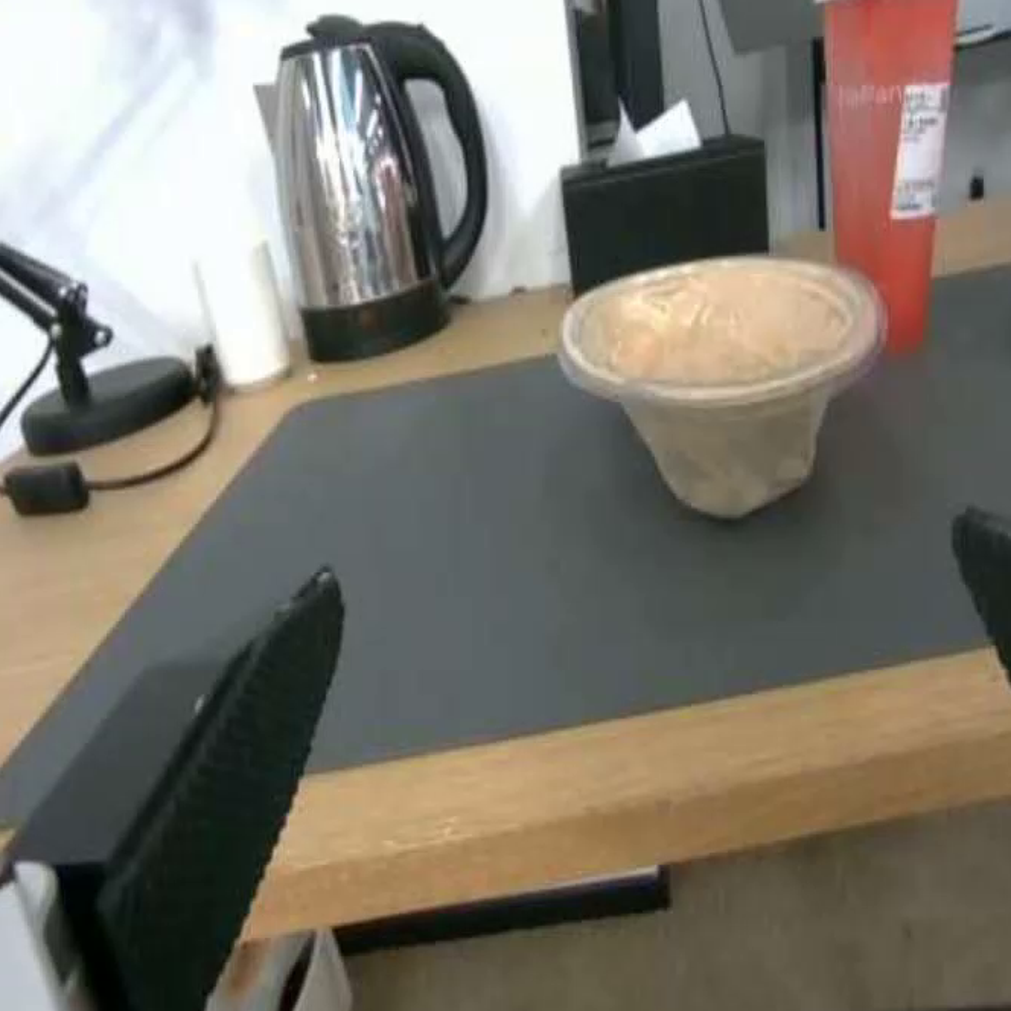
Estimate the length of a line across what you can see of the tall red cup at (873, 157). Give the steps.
True size ≈ 6.7 cm
Edge pixels: (828, 153), (940, 164)
Size in pixels = √((940 − 828)² + (164 − 153)²) = 113 px
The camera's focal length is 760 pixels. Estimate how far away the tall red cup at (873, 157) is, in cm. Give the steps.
Depth = focal length × true size ÷ size in pixels = 760 × 6.7 ÷ 113 = 45.1 cm
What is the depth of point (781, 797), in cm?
23.8
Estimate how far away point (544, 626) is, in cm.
32.1
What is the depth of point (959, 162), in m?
2.635
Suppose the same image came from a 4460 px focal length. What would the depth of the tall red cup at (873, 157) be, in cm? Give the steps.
Depth = focal length × true size ÷ size in pixels = 4460 × 6.7 ÷ 113 = 264.4 cm
